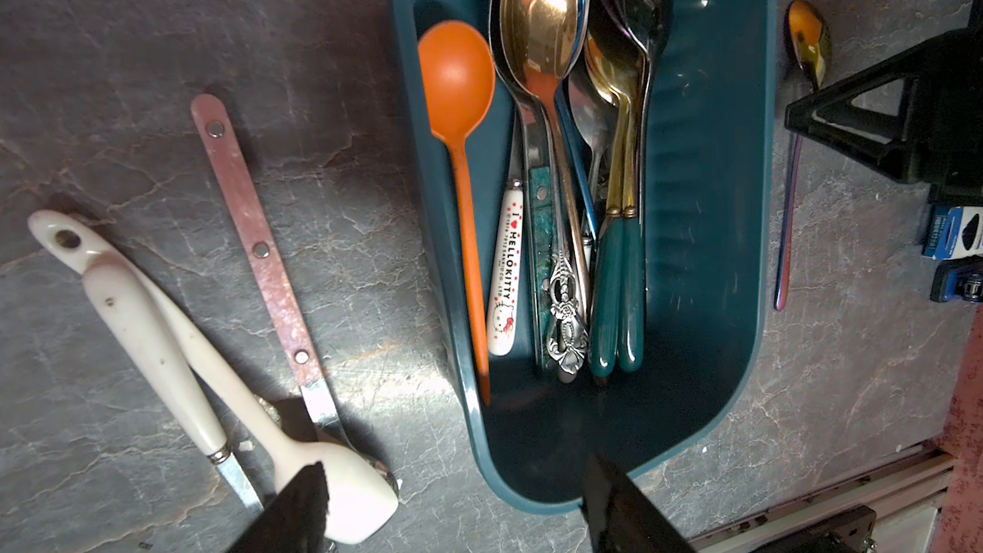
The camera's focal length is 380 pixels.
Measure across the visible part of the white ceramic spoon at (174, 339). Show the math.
Real span ≈ 18.1 cm
Edges: (38, 211), (378, 529)
Apparent span = √((378 − 38)² + (529 − 211)²) = 466 px
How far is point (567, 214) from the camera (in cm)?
20.1
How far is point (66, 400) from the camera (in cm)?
14.9
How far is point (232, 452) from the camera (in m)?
0.17
